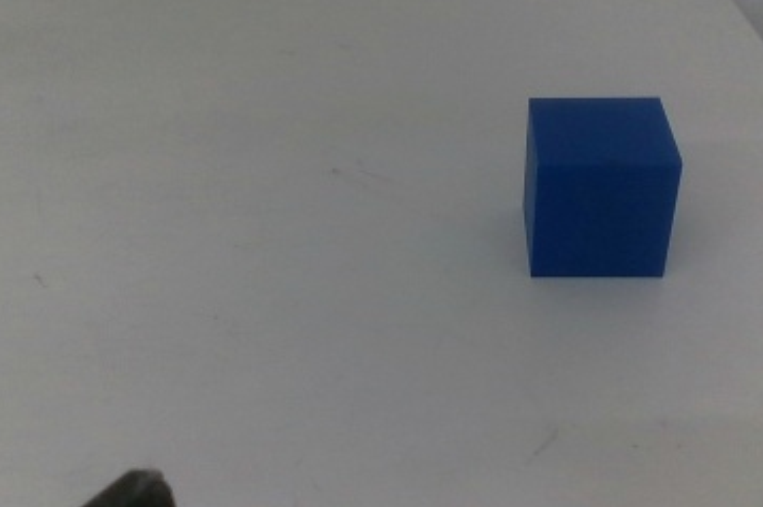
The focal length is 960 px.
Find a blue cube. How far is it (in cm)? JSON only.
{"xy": [604, 162], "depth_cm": 34.0}
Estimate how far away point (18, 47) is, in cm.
53.8
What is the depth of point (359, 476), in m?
0.294
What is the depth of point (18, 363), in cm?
33.7
